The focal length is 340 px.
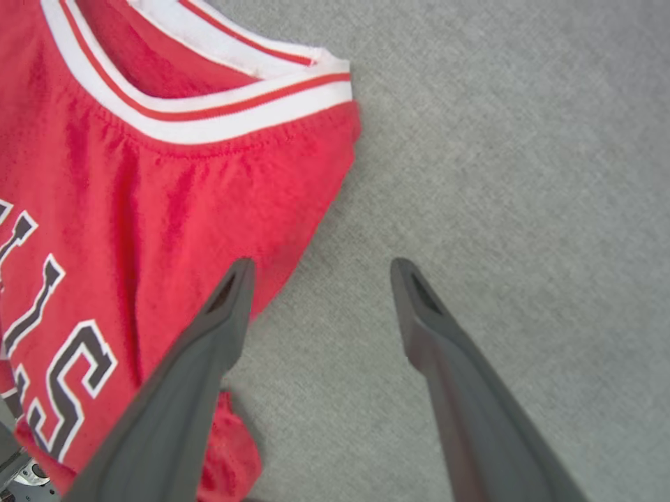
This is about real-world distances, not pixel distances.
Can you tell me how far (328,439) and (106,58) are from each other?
209mm

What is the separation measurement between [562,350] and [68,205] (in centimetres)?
24.2

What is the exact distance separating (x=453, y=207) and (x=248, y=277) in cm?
10.1

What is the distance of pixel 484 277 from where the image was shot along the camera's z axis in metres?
0.162

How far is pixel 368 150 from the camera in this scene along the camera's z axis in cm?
15.1

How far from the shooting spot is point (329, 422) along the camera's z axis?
6.86 inches

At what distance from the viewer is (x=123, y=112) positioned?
0.463 feet

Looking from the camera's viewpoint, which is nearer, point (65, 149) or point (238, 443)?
point (65, 149)

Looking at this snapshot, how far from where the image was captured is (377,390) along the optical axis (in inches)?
6.71

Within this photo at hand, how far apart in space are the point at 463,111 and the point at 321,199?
7.5 cm

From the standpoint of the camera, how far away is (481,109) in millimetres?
152

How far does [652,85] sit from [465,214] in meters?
0.107

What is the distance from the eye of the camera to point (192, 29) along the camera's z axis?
0.137 m

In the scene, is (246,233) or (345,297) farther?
(345,297)

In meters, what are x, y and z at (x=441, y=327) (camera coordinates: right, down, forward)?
(0.025, 0.018, 0.081)

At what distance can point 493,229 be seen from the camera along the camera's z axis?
15.9 cm

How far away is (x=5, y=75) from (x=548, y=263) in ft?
0.882

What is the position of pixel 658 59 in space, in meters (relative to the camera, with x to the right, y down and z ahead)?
(0.151, -0.089, 0.156)

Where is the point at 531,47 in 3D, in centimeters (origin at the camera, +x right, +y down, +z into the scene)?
(8.7, -9.0, 15.0)

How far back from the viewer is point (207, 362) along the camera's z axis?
7.5cm

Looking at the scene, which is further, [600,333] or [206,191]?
[600,333]
